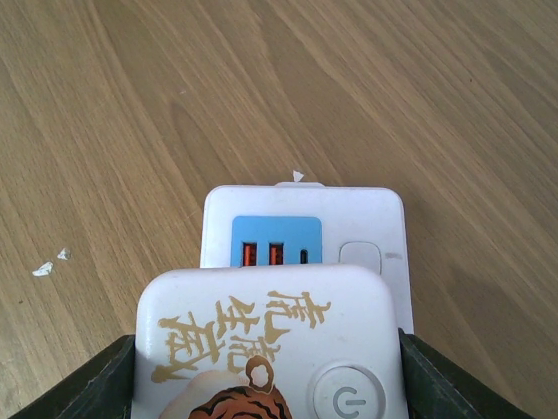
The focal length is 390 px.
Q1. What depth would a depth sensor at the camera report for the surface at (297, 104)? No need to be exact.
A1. 204 millimetres

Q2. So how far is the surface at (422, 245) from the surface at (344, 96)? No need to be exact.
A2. 86 millimetres

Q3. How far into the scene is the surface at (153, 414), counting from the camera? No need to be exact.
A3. 74 millimetres

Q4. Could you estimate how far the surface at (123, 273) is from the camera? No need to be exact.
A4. 172 millimetres

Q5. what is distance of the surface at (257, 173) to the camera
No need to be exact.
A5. 190 millimetres

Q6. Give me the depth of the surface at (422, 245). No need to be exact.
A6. 180 millimetres

